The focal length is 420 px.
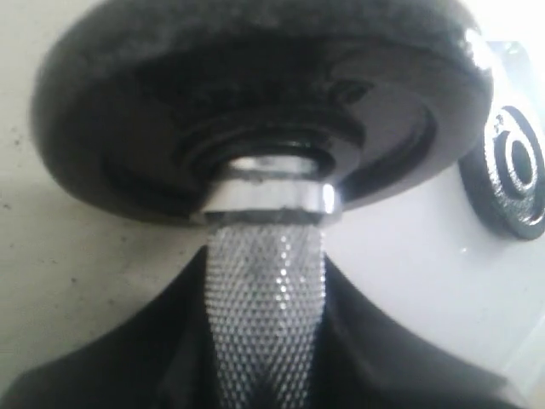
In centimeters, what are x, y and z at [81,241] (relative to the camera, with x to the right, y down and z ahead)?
(-5.2, 1.5, 11.6)

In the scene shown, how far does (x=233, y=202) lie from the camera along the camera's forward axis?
0.08m

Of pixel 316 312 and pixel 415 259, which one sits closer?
pixel 316 312

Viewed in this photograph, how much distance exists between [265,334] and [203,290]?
17 mm

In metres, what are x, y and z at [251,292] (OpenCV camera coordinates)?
(-0.004, 0.021, 0.081)

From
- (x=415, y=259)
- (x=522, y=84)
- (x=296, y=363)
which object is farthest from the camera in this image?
(x=522, y=84)

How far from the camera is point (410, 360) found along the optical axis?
0.207ft

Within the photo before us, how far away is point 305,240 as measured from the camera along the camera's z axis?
0.09 meters

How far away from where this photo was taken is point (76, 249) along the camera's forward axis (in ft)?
0.38

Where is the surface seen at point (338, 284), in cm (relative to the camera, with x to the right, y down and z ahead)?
(1.5, 2.2, 9.2)

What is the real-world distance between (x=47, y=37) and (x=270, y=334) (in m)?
0.10

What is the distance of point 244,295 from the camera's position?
0.08 metres

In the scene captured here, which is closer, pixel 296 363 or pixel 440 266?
pixel 296 363

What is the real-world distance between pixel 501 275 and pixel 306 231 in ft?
0.62

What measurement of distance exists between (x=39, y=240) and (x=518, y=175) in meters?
0.24

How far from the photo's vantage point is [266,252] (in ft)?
0.27

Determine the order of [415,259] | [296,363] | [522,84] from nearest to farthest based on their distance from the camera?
[296,363]
[415,259]
[522,84]

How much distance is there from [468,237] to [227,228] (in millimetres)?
174

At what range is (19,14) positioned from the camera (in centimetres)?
11.7

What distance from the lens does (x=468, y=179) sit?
0.22m

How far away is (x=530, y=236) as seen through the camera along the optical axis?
0.23 meters

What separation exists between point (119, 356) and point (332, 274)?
0.161 feet

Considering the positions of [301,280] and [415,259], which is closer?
[301,280]
